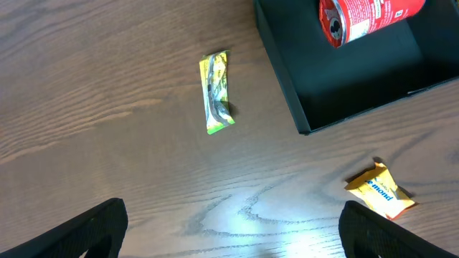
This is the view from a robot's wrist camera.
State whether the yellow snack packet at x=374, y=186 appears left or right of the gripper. It's right for the yellow snack packet at x=374, y=186.
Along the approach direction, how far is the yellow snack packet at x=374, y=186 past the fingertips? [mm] Approx. 174 millimeters.
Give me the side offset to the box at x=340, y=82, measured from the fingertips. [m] Roughly 0.160 meters right.
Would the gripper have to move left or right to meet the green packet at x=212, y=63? For the green packet at x=212, y=63, it's left.
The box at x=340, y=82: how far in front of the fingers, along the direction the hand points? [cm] 26.6 centimeters along the approach axis.
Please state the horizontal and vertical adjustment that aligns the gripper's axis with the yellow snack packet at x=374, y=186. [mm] The gripper should go 192 millimeters right and 134 millimeters down.
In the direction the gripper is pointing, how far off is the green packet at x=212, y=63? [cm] 28.0 centimeters.
